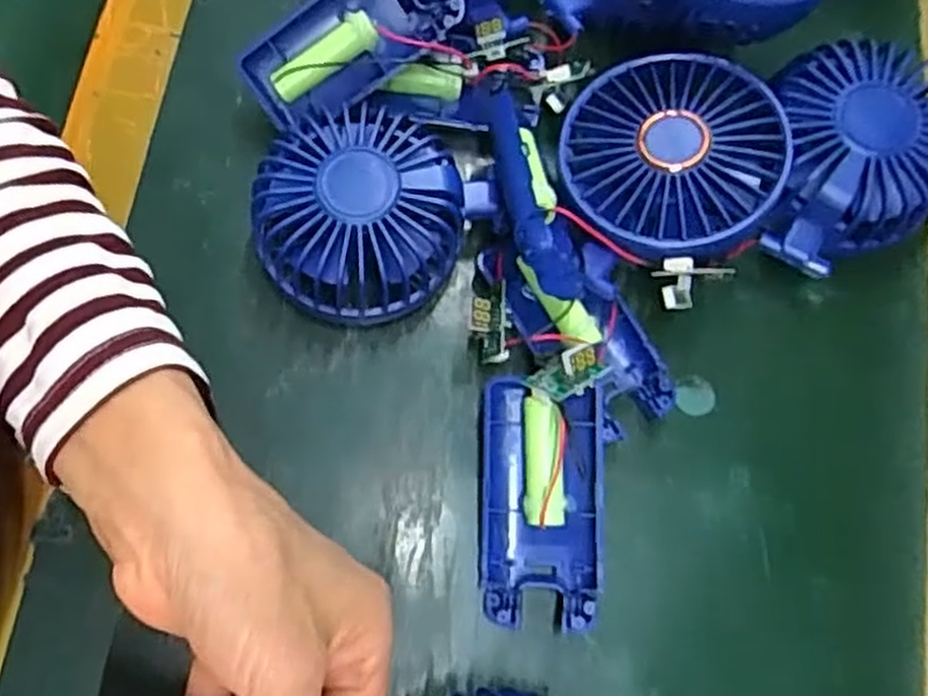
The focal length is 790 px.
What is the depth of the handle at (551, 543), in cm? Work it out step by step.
Edges: (520, 377), (514, 627)
Actual size: about 9.5 cm
Apparent size = sqrt((520 - 514)^2 + (627 - 377)^2) = 250 px
Distance from the camera = focal length * actual size / apparent size = 790 * 9.5 / 250 = 30.0 cm
